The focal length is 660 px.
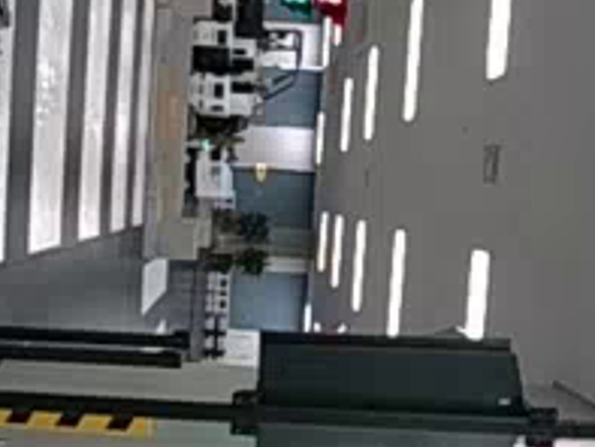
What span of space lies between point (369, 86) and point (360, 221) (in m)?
1.619

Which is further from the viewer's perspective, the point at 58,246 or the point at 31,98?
the point at 58,246

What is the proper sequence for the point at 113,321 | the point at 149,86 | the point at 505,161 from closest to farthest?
the point at 505,161 < the point at 113,321 < the point at 149,86

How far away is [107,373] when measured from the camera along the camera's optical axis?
2.443 metres

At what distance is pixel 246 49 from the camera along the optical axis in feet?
22.929

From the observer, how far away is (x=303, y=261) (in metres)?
9.876

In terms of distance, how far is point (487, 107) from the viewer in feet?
13.997

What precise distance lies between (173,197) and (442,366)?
4.975 metres

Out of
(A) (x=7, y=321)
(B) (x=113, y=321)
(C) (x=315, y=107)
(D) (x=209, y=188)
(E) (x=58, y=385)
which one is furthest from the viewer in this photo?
(C) (x=315, y=107)

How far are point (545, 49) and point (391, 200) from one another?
3.228 meters

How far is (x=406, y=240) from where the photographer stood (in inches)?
235.03

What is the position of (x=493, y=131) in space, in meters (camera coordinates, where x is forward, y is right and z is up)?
(4.163, 1.213, 0.574)

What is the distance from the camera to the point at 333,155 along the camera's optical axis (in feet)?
30.484

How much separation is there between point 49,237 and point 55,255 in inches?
6.38

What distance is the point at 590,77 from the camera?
3.050 metres

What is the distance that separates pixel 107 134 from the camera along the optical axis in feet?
14.126

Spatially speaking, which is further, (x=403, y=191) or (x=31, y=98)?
(x=403, y=191)

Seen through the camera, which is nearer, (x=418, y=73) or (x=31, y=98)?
(x=31, y=98)

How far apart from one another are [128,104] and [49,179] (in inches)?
73.58

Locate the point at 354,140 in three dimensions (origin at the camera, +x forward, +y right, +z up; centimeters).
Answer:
(810.6, 68.7, 101.8)

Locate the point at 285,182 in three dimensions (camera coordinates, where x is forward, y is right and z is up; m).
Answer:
(9.871, -0.200, 0.612)

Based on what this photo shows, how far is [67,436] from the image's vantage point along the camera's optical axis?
7.398ft

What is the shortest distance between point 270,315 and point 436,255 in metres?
5.139
